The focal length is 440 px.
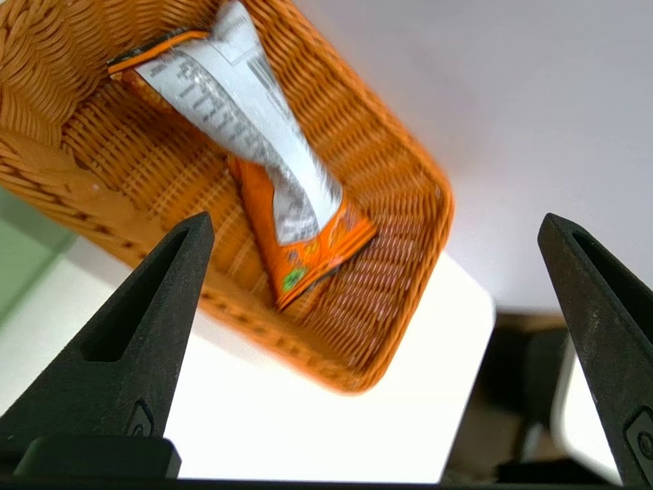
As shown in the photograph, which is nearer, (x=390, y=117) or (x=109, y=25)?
(x=109, y=25)

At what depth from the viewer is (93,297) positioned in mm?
296

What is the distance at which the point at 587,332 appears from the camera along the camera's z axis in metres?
0.093

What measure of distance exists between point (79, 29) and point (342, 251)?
22.0 cm

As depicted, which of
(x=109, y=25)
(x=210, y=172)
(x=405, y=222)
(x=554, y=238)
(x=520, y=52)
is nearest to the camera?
(x=554, y=238)

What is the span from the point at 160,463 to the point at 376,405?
1.263ft

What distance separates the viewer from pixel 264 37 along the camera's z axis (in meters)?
0.303

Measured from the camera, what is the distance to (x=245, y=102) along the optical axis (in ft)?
0.884

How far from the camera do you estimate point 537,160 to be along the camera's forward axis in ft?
1.008

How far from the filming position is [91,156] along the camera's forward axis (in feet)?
0.961

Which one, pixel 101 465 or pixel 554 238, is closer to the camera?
pixel 101 465

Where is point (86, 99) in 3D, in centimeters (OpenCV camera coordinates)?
(-15.8, -9.5, 29.2)

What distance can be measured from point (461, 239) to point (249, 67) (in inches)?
10.70

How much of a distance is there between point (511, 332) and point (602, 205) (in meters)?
0.339

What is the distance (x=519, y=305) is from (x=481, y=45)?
1.138 feet

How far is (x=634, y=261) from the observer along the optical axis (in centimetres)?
34.8

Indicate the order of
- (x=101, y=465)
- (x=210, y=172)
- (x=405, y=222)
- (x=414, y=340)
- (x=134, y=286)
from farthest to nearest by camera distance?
(x=414, y=340) > (x=405, y=222) > (x=210, y=172) > (x=134, y=286) > (x=101, y=465)

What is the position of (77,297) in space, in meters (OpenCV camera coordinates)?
(-0.163, 0.034, 0.291)

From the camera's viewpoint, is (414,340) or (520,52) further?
(414,340)

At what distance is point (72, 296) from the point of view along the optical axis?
0.949 feet

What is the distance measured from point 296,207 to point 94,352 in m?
0.229

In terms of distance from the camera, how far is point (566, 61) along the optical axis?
236 millimetres

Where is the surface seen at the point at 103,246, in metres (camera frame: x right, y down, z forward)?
(-0.113, 0.001, 0.225)
